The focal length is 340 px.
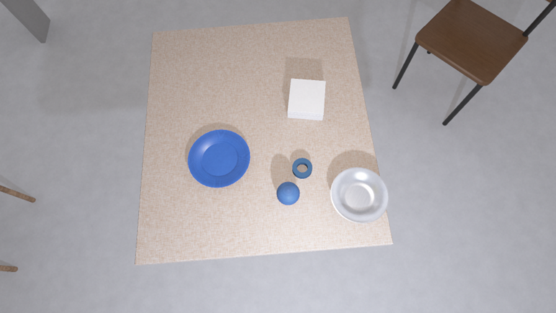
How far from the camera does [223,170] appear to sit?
1028 mm

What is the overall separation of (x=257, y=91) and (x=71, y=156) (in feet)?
5.015

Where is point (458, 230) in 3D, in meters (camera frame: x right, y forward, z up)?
(0.977, 1.847, -0.402)

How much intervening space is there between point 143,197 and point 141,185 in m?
0.038

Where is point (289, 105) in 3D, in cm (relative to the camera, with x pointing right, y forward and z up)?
(3.6, 106.0, 15.7)

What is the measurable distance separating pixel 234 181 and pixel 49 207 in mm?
1533

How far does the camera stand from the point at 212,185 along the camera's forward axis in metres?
1.001

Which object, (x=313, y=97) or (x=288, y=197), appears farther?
(x=313, y=97)

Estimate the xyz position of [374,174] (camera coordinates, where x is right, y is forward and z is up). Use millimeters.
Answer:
(278, 980, -51)

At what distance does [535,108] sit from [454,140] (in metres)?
0.571

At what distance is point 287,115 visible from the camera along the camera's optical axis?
3.535 feet

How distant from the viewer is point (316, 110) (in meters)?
1.051

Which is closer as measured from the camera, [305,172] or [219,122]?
[305,172]

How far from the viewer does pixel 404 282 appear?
1757mm

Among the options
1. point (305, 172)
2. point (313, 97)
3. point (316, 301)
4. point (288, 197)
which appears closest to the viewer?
point (288, 197)

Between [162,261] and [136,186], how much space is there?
1.172 meters

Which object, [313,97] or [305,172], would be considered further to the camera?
[313,97]

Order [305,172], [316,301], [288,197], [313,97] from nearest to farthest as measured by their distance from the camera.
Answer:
[288,197] < [305,172] < [313,97] < [316,301]

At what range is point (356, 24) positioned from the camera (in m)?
2.393

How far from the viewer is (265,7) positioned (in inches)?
97.39

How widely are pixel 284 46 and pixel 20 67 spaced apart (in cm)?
212.1

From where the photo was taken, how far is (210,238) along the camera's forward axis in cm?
95.7

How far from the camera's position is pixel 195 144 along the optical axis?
3.448 feet
